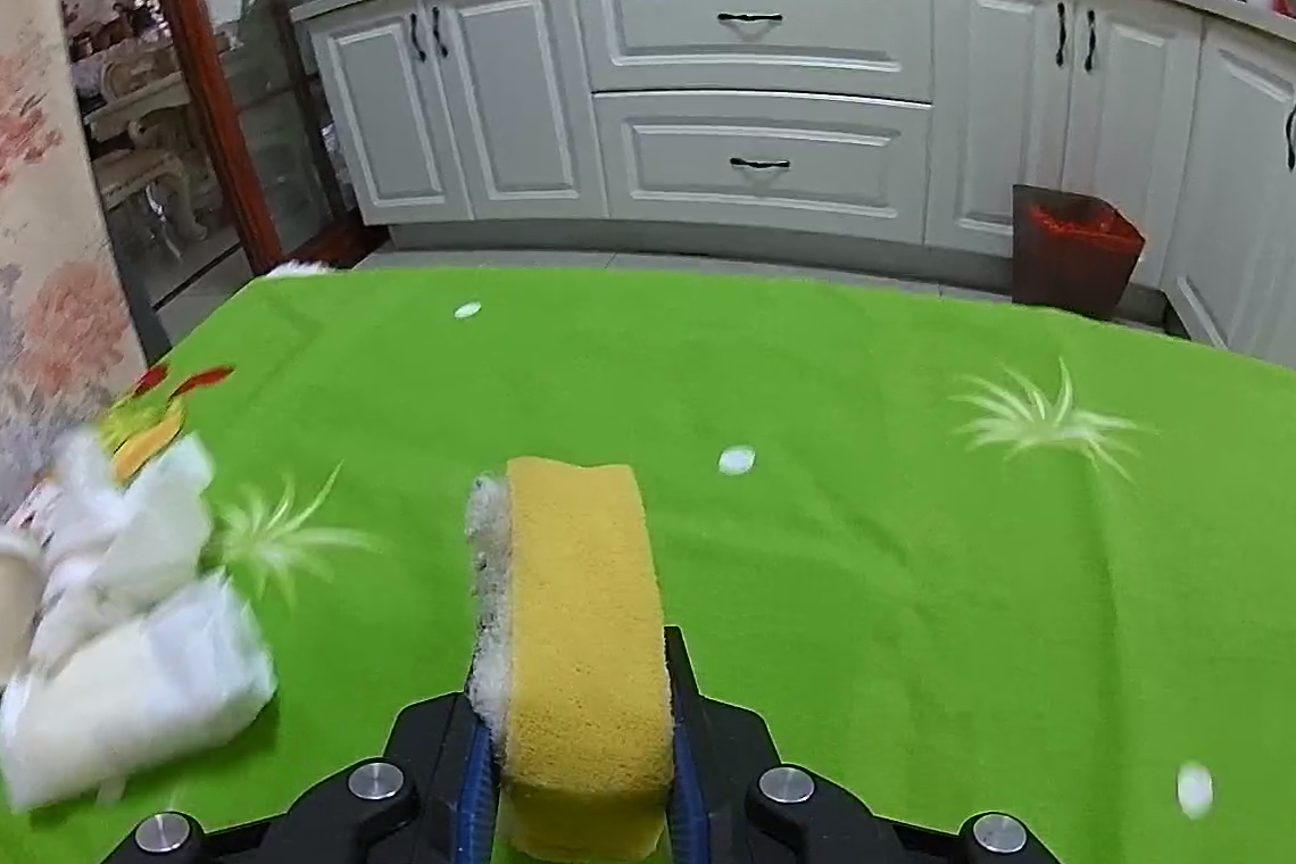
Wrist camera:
how wide the sponge near (x=570, y=674) is? Use a full sentence. Answer: A grasp on the sponge near (x=570, y=674) requires a jaw opening of about 2.8 centimetres.
How far is the sponge near (x=570, y=674) from me, looking through this camera? Use a full sentence. Answer: The depth at the sponge near (x=570, y=674) is 9.6 centimetres.
